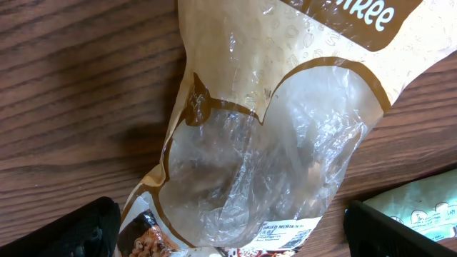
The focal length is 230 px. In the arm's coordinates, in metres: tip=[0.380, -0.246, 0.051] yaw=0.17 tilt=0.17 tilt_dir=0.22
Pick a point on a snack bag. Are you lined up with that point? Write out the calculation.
Snack bag: pixel (264, 157)
Spot straight below the gripper: (220, 181)
Gap right in the image ≈ 0.022 m
Gap up in the image ≈ 0.011 m
Image right, in the arm's axes = (cos(yaw), sin(yaw)) = (cos(0.17), sin(0.17)) = (0.986, 0.169)
Image up, in the arm's axes = (-sin(yaw), cos(yaw)) = (-0.169, 0.986)
Move = gap right × image right + gap up × image up = 0.022 × (0.986, 0.169) + 0.011 × (-0.169, 0.986) = (0.020, 0.015) m
New position = tip + move = (0.380, -0.246) + (0.020, 0.015) = (0.400, -0.231) m
Distance to move = √(0.020² + 0.015²) = 0.025 m
Lined up (within 0.02 m)? 0.025 ≥ 0.02, so no
